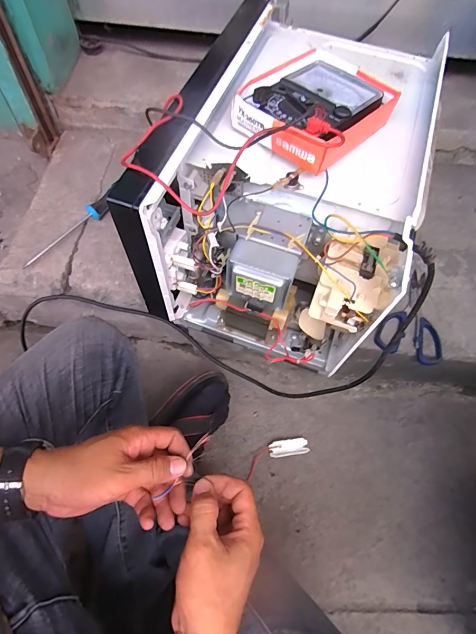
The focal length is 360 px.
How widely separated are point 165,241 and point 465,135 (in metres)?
0.665

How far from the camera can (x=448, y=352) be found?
56.8cm

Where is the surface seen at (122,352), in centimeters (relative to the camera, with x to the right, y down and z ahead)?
(-16.9, 5.2, 53.1)

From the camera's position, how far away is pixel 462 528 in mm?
651

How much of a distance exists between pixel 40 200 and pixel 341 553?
0.831 m

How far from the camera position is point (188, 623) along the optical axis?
0.929 feet

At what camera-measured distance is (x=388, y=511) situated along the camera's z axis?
2.131 feet

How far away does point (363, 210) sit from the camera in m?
0.390

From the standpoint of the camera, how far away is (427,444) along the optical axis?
0.703 metres

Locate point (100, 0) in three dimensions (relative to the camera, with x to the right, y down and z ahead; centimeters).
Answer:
(-27.7, -63.5, 72.7)

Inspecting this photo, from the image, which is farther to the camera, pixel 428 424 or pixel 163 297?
pixel 428 424

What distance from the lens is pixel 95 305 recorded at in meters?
0.633

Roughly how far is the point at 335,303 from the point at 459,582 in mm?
591

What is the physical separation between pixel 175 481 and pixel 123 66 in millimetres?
816

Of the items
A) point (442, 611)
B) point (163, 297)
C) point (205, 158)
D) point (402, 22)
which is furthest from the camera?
point (402, 22)

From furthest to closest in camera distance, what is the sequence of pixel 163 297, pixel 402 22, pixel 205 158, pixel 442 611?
pixel 402 22
pixel 442 611
pixel 163 297
pixel 205 158

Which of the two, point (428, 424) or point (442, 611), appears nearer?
point (442, 611)

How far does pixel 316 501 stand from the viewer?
0.655 m

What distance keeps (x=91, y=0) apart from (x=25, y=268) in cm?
57.3

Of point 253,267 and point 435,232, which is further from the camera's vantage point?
point 435,232

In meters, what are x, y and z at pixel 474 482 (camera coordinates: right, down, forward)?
(0.445, 0.311, 0.681)

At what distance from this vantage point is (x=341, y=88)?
1.379 ft

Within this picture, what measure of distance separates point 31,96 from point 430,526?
1.052 metres
